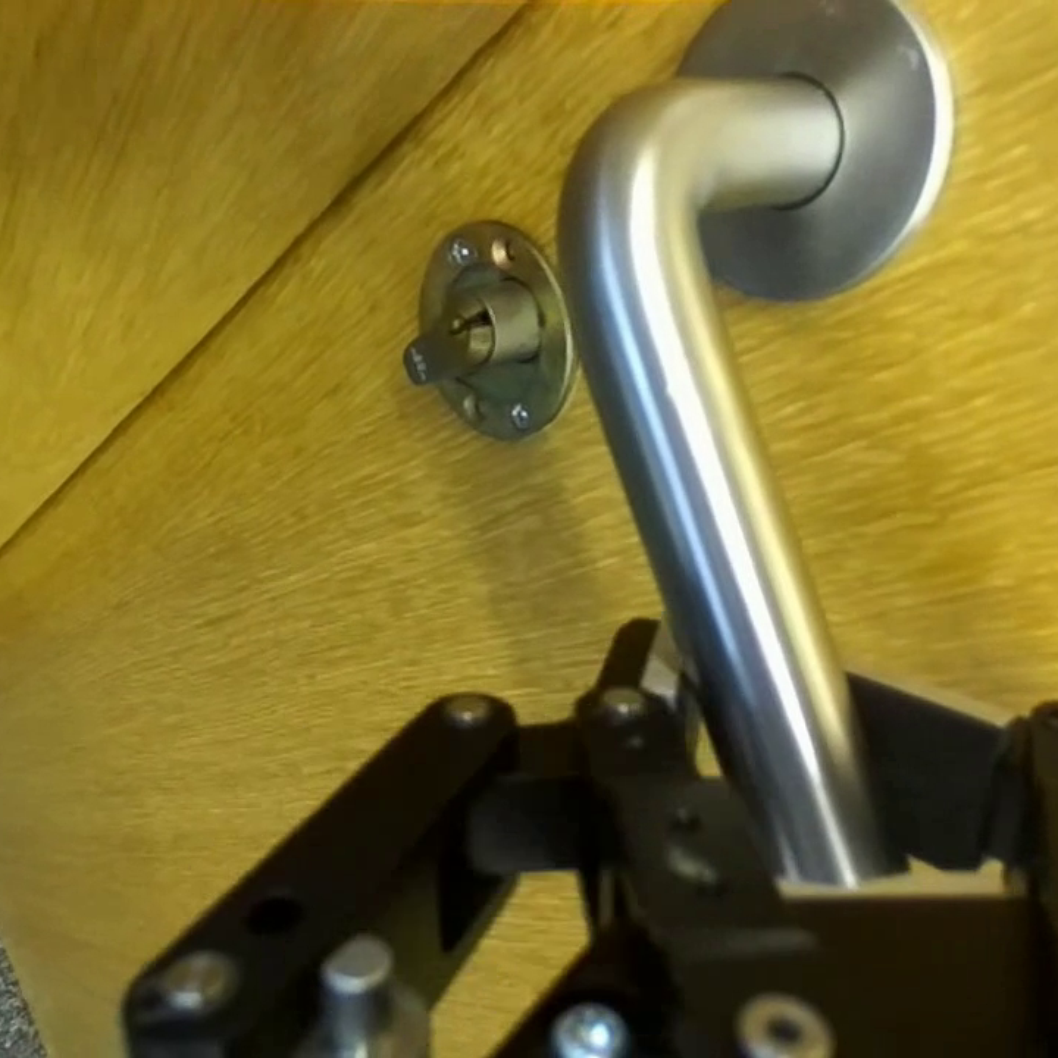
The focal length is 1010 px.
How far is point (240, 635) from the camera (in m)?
0.36
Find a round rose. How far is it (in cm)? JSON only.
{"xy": [880, 193], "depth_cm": 14.9}
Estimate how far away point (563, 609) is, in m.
0.23
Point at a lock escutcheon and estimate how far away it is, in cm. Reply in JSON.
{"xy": [534, 388], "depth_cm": 21.7}
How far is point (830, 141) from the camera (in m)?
0.15
